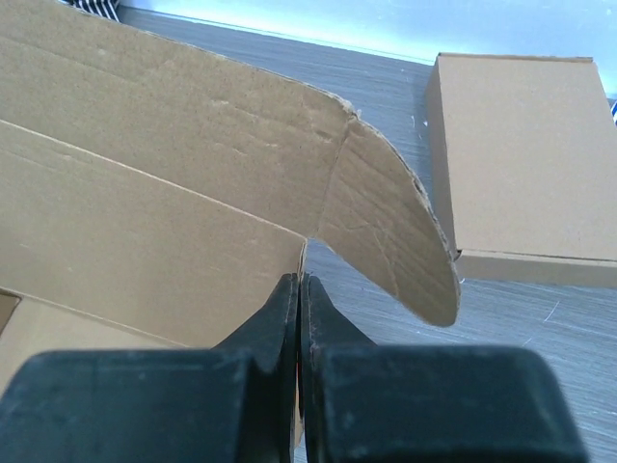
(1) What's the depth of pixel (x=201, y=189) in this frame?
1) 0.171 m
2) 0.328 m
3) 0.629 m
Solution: 1) 0.171 m
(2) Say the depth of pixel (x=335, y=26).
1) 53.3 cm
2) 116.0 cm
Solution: 1) 53.3 cm
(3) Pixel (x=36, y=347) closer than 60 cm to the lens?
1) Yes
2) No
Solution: 1) Yes
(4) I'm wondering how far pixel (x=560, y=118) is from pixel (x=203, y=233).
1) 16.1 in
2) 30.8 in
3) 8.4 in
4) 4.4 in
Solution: 1) 16.1 in
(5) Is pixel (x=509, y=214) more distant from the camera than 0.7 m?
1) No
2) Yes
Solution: 1) No
